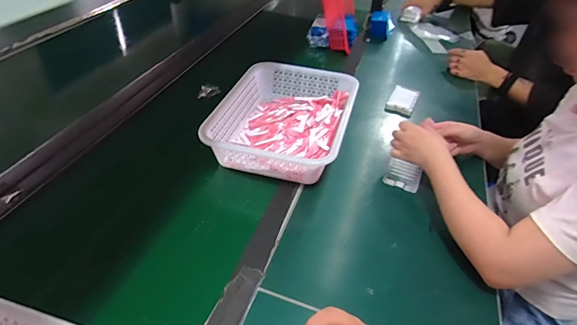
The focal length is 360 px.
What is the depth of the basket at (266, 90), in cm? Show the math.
Edges: (199, 127), (337, 156)
Real size ≈ 31.3 cm
Size in the image = √((337 − 199)² + (156 − 127)²) = 141 px
Distance from the camera = focal length × real size / size in the image = 360 × 31.3 / 141 = 79.9 cm
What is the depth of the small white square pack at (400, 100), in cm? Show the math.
Edges: (389, 97), (415, 105)
Real size ≈ 7.3 cm
Size in the image = √((415 − 389)² + (105 − 97)²) = 27 px
Distance from the camera = focal length × real size / size in the image = 360 × 7.3 / 27 = 97.3 cm
